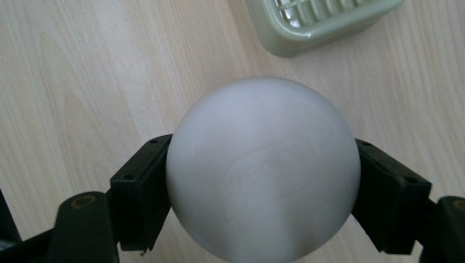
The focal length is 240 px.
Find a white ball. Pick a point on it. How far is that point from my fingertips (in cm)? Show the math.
Where the fingertips would meet: pixel (250, 145), depth ≈ 11.2 cm
White ball: pixel (263, 162), depth ≈ 6.1 cm
Forward = object depth - fingertip depth = 6.1 - 11.2 = -5.1 cm
Right of the fingertips ≈ -0.1 cm
Down from the fingertips ≈ 0.2 cm
Straight-line distance = √(forward² + right² + down²) = √((-5.1)² + (-0.1)² + 0.2²) = 5.1 cm
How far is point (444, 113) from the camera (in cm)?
16.6
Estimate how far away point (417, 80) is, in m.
0.164
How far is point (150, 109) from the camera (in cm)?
16.5
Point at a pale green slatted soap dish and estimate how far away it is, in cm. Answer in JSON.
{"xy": [299, 24], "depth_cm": 13.1}
